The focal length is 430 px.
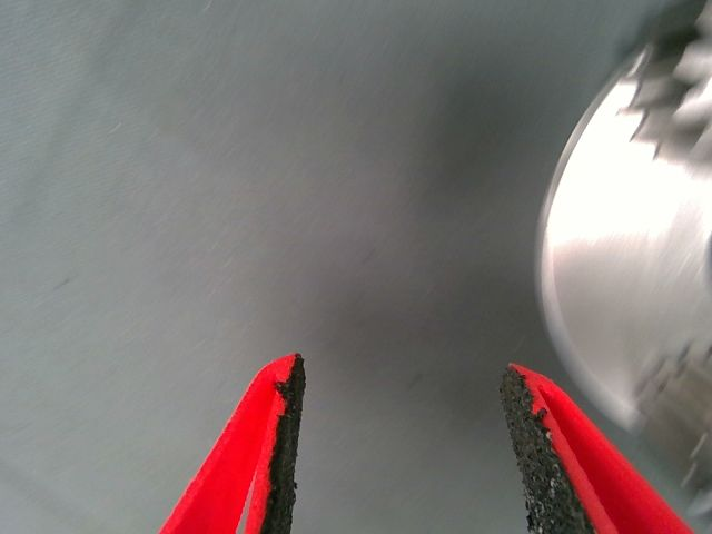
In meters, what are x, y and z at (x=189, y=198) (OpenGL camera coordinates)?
(-0.052, 0.022, -0.129)

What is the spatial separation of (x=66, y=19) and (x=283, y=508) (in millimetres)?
135

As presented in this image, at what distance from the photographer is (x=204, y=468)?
6.2 centimetres

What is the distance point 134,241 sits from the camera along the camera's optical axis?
0.134m

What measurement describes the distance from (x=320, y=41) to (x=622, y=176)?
0.087 metres

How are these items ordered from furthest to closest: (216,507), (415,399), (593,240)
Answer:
(415,399) > (593,240) > (216,507)

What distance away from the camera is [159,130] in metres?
0.124

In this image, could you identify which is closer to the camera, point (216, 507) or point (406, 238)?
point (216, 507)

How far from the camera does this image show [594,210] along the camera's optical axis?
4.54 inches

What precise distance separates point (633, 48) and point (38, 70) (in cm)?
16.1

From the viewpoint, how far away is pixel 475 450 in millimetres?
147

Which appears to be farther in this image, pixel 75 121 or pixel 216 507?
pixel 75 121

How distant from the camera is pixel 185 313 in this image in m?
0.140

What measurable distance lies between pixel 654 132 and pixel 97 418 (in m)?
0.197

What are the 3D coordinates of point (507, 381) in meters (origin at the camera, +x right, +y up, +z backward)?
(0.031, -0.024, -0.093)

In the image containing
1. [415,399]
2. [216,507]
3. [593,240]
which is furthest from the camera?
[415,399]

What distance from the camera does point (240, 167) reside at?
0.125 metres

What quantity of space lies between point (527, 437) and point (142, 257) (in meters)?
0.120

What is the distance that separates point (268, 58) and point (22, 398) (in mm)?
147

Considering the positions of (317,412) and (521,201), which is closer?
(521,201)

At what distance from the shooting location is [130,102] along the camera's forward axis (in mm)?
122

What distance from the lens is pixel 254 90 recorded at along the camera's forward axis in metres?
0.119

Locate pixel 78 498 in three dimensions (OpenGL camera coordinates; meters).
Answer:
(-0.110, -0.088, -0.166)
